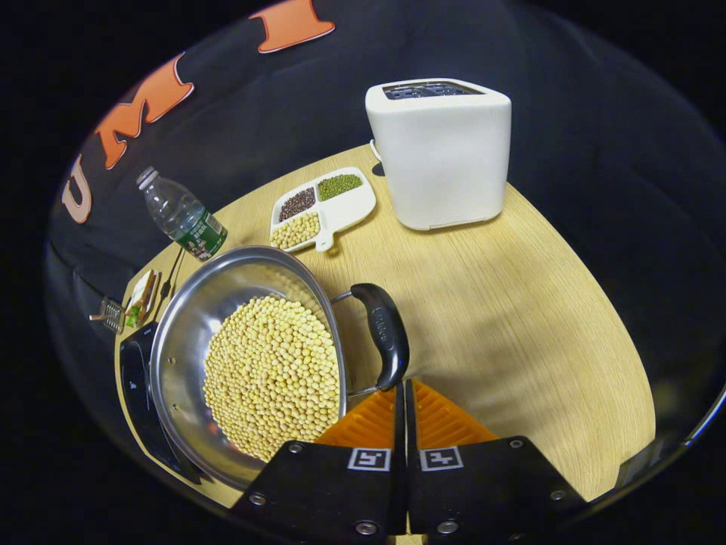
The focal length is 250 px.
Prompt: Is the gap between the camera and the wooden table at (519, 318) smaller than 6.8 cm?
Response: Nope

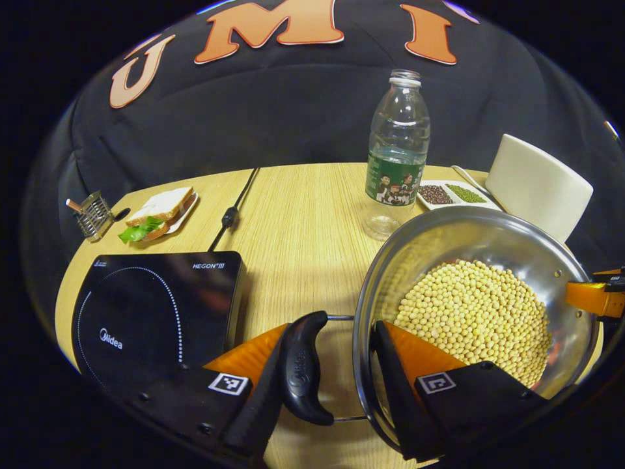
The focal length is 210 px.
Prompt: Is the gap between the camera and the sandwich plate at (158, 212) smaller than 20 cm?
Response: Nope

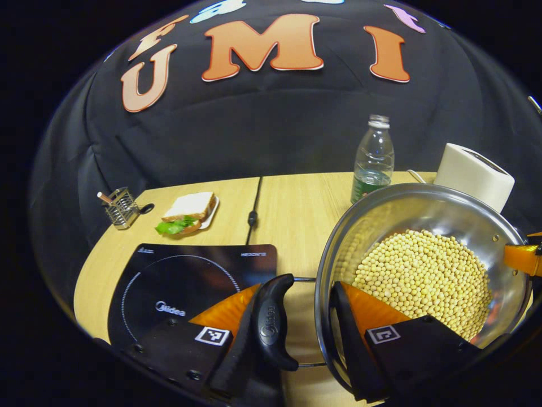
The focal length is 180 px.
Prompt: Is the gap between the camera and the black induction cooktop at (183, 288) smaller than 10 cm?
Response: Nope

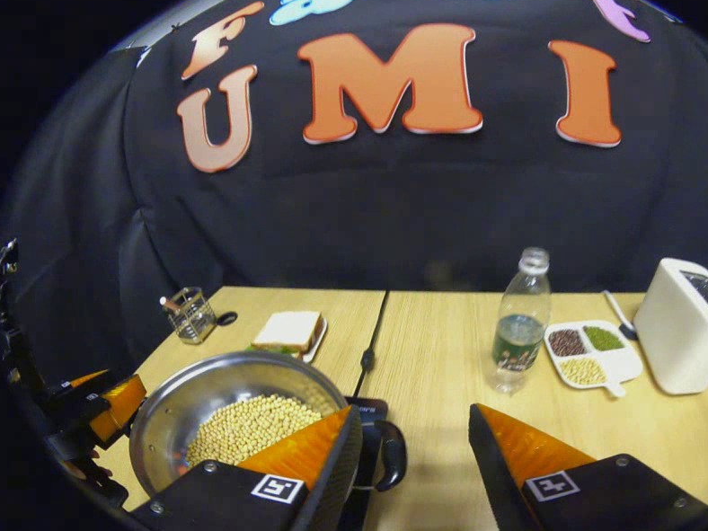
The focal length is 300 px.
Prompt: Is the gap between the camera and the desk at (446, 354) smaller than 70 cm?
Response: Yep

